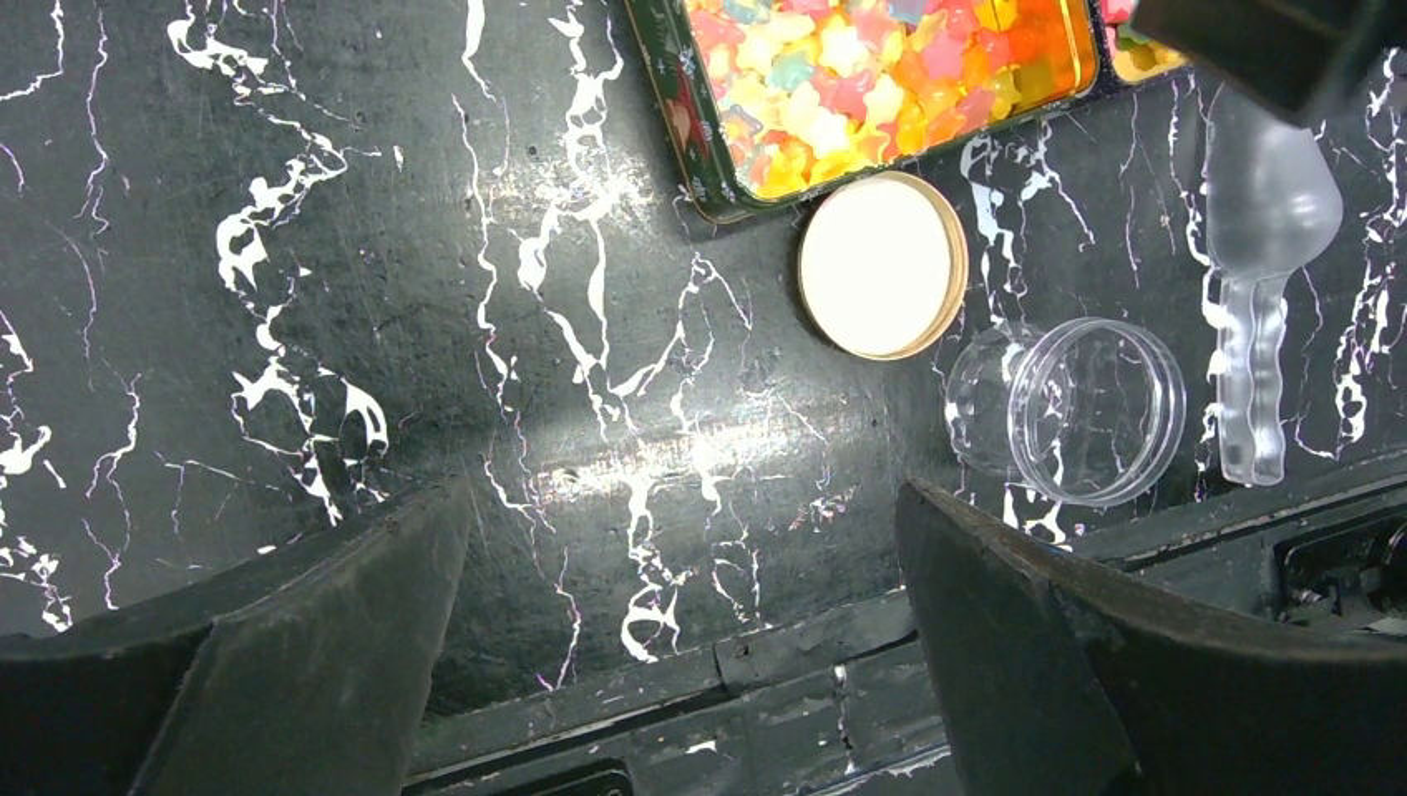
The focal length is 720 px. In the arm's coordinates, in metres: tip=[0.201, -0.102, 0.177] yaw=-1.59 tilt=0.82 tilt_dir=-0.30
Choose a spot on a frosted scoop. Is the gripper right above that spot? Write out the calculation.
Frosted scoop: at (1263, 282)
Spot straight below the gripper: (573, 408)
Gap right in the picture ≈ 0.392 m
Gap up in the picture ≈ 0.064 m
Picture right, in the arm's axes = (cos(yaw), sin(yaw)) = (cos(-1.59), sin(-1.59)) = (-0.019, -1.000)
Picture up, in the arm's axes = (-sin(yaw), cos(yaw)) = (1.000, -0.019)
Move = gap right * picture right + gap up * picture up = 0.392 * (-0.019, -1.000) + 0.064 * (1.000, -0.019) = (0.057, -0.393) m
New position = tip + move = (0.201, -0.102) + (0.057, -0.393) = (0.258, -0.495) m
Length of the move = sqrt(0.057^2 + (-0.393)^2) = 0.397 m
Lined up (within 0.02 m)? 0.397 >= 0.02, so no
